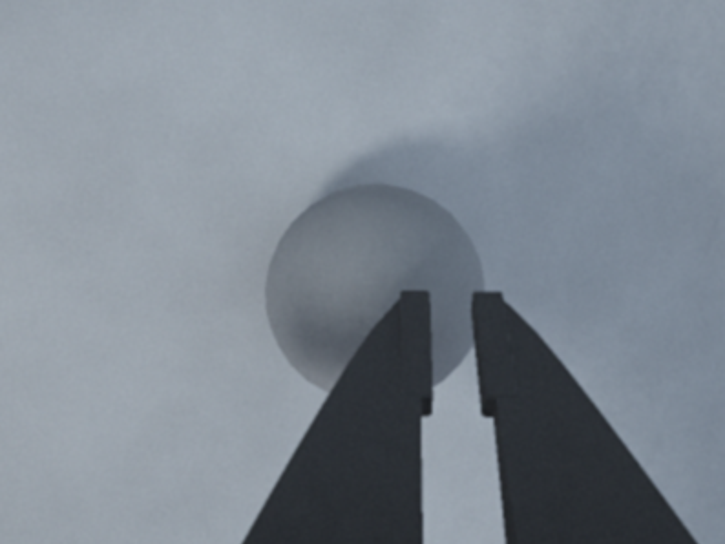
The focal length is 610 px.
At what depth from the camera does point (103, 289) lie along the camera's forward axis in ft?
0.644

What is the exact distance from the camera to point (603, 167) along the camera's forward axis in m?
0.240

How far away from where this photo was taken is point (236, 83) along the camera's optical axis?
0.632 feet

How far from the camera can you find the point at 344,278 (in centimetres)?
15.6

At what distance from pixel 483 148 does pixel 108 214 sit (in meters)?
0.130

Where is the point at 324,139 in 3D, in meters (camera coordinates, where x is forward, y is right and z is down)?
(0.205, -0.013, -0.045)

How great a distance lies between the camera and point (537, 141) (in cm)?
22.9

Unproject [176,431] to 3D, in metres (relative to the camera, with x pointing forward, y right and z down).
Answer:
(0.214, -0.064, 0.055)

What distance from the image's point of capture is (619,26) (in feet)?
0.747

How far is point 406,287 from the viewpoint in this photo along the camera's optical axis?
0.508 ft

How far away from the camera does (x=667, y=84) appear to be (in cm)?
24.0
